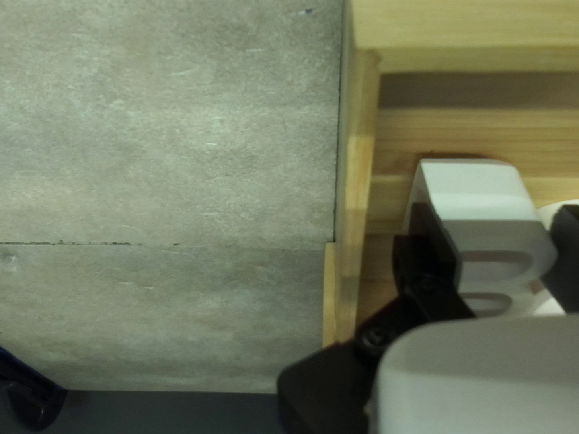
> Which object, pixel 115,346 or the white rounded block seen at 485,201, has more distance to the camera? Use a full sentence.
In this photo, of pixel 115,346 and the white rounded block seen at 485,201, the more distant one is pixel 115,346.
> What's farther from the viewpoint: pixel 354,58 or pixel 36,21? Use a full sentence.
Checking pixel 354,58 against pixel 36,21, the farther from the camera turns out to be pixel 36,21.
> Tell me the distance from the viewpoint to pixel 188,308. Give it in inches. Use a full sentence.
The z-distance from the camera to pixel 188,308 is 13.3 in.
